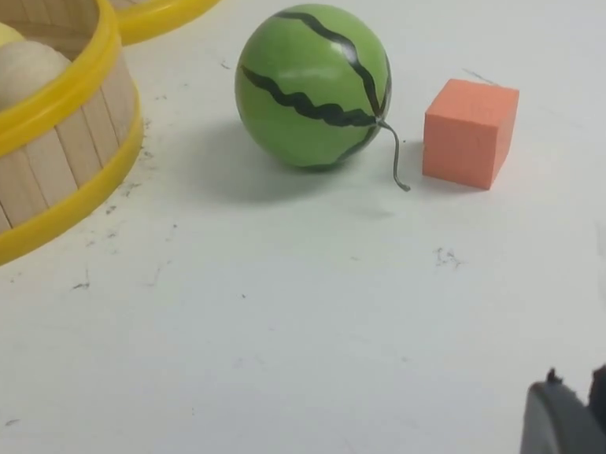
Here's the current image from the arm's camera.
For the watermelon ball seen at (x=313, y=75), the width is 73 mm.
The depth at the watermelon ball seen at (x=313, y=75) is 318 mm.
